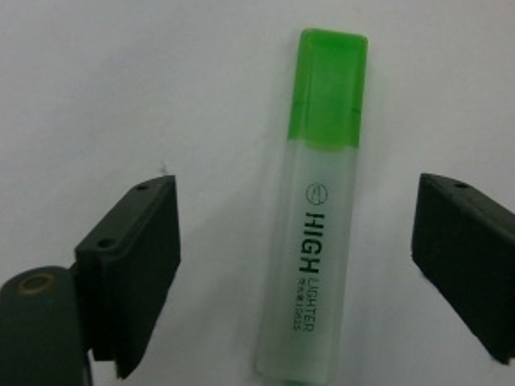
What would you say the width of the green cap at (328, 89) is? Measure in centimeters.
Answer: 2.3 cm
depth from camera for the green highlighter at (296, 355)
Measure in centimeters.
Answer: 12.1 cm
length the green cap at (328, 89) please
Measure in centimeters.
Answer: 4.1 cm
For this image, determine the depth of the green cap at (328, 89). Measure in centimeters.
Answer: 13.0 cm
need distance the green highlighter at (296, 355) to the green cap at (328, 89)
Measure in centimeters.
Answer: 8.7 cm
